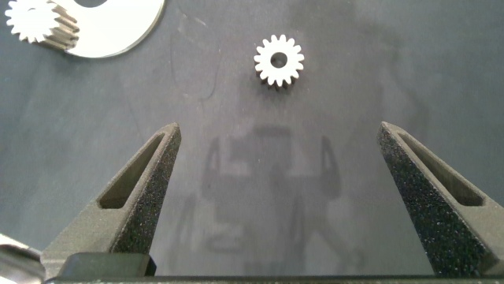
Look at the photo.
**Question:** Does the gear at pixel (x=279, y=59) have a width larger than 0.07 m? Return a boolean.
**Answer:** false

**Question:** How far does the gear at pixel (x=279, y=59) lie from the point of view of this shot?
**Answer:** 224 mm

